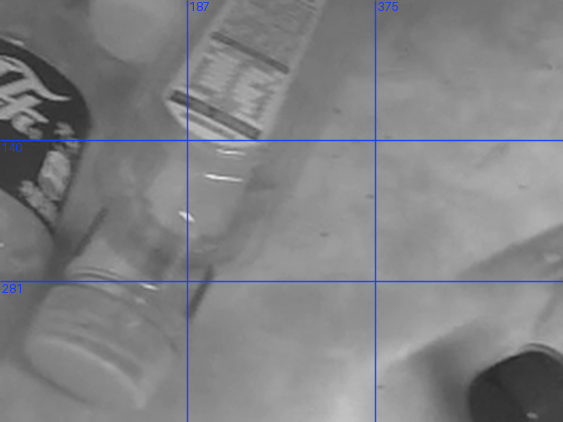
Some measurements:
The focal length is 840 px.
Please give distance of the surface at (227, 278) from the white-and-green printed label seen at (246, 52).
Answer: 7.6 cm.
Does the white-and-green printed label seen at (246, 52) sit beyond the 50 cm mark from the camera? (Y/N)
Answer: N.
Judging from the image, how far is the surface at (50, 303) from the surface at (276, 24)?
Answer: 11.3 cm.
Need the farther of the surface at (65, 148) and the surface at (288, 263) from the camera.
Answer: The surface at (288, 263).
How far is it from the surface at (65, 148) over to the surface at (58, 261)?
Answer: 5.0 cm.
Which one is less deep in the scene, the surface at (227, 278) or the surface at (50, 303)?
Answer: The surface at (50, 303).
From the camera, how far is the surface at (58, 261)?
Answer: 27.4 cm.
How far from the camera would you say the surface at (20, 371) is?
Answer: 25.2 cm.
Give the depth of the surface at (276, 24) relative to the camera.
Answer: 27.2 cm.
